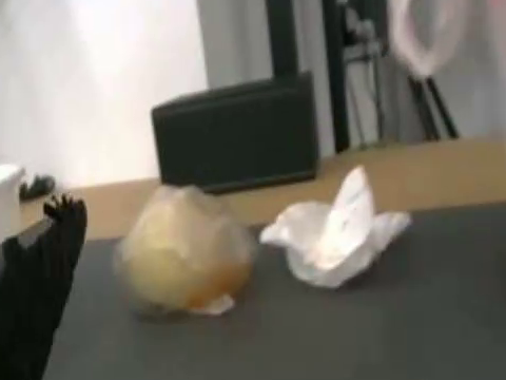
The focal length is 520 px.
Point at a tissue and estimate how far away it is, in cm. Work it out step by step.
Location: (334, 241)
Opposite edges: (309, 202), (369, 265)
Apparent span = √((369 - 309)² + (265 - 202)²) = 87 px
Actual span ≈ 5.7 cm
Distance = focal length · actual span / apparent span = 520 · 5.7 / 87 = 34.1 cm
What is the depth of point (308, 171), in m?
0.631
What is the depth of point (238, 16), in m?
0.908
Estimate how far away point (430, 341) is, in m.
0.302
